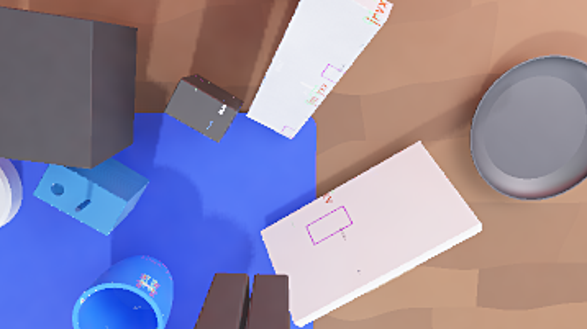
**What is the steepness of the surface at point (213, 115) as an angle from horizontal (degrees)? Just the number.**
0

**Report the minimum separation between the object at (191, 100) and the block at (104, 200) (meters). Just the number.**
0.079

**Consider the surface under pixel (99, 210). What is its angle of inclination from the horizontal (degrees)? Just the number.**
1

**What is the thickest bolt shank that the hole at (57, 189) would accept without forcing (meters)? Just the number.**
0.010

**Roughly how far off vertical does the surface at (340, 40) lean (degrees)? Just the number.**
36

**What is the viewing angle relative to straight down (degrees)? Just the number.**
14

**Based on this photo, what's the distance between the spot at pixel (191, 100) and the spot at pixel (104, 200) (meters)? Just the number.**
0.109

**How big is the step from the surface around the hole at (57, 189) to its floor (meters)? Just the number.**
0.005

